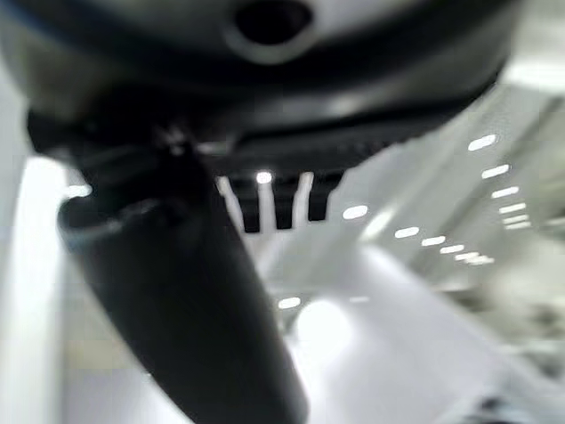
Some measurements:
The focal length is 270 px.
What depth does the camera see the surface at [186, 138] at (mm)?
Its depth is about 70 mm.
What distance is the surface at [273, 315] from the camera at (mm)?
The surface at [273, 315] sits about 102 mm away.
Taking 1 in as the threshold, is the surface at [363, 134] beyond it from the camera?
yes
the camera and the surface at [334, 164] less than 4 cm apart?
no
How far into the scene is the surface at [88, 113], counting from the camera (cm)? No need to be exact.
About 6 cm.
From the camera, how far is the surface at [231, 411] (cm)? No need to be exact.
Roughly 9 cm.
